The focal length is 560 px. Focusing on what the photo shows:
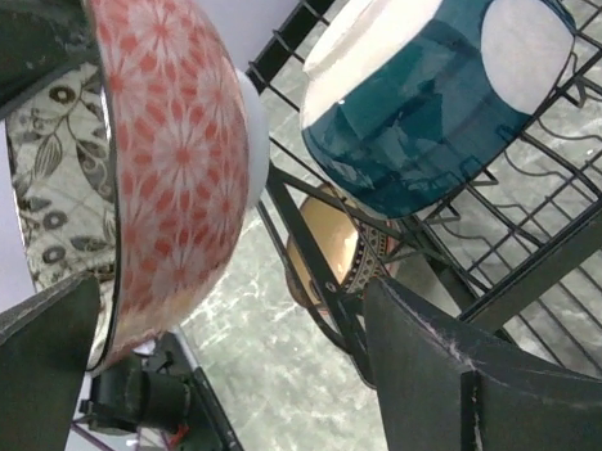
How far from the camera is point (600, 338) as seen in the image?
39.1cm

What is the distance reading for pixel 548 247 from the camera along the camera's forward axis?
18.3cm

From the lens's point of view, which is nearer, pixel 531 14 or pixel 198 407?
pixel 531 14

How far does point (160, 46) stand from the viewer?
10.9 centimetres

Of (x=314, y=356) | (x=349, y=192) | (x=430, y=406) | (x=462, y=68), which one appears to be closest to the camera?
(x=430, y=406)

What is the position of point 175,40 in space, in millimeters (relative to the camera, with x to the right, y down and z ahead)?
(-26, -39, 113)

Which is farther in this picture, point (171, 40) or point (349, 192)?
point (349, 192)

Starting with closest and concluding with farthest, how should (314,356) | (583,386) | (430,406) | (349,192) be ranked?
(583,386) → (430,406) → (349,192) → (314,356)

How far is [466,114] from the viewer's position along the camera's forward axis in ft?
0.629

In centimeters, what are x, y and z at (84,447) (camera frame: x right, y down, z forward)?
(-31.2, 32.0, 78.2)

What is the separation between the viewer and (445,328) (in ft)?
0.338

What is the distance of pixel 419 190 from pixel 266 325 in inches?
16.99

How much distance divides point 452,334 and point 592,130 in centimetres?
39.9

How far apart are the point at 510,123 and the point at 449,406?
13.2 cm

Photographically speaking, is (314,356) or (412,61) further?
(314,356)

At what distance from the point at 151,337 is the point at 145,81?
6.2cm

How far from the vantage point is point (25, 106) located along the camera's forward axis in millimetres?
190

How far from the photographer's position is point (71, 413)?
0.124 metres

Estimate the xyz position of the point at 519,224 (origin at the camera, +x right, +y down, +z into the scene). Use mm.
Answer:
(168, -1, 447)

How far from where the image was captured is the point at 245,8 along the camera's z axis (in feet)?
2.477

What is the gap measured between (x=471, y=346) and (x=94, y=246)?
5.73 inches

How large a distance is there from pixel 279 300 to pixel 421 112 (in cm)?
44.3

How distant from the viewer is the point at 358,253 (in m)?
0.440
